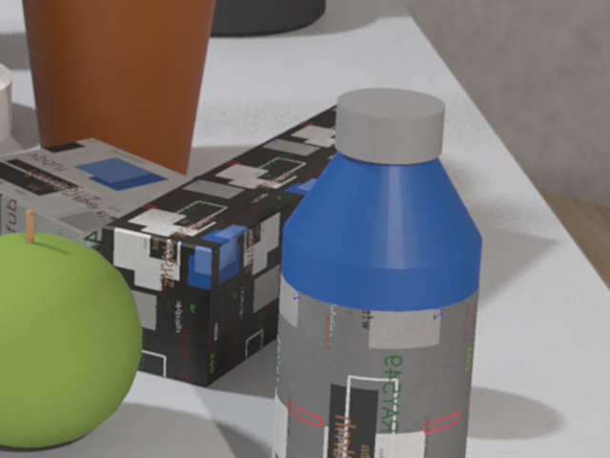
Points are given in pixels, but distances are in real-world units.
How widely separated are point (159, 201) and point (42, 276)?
108 millimetres

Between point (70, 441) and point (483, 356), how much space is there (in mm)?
160

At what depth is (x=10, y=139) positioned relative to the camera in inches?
37.72

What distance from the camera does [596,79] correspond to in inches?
140.30

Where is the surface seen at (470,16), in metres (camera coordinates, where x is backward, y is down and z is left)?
(-3.693, -0.368, -0.287)

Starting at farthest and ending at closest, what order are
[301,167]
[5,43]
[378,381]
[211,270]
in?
1. [5,43]
2. [301,167]
3. [211,270]
4. [378,381]

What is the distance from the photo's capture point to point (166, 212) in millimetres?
725

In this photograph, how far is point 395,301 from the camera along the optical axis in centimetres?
57.8

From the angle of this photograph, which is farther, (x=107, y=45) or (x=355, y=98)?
(x=107, y=45)

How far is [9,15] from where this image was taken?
1.172 m

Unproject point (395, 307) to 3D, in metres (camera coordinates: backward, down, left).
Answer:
(-0.579, 0.021, -0.025)

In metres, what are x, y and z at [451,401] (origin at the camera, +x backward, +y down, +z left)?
(-0.598, 0.048, -0.041)

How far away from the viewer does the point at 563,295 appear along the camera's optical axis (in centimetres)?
80.7

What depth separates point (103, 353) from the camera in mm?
635

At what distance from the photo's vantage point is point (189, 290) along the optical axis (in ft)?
2.298

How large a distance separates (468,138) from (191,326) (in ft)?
1.049

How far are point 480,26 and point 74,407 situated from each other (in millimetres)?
3098

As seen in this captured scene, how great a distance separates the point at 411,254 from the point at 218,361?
0.152 meters

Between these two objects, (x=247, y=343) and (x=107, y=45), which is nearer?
(x=247, y=343)

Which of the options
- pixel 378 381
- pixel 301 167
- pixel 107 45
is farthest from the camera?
pixel 107 45

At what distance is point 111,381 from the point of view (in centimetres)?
64.1

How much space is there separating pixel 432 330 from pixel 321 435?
4.4 centimetres
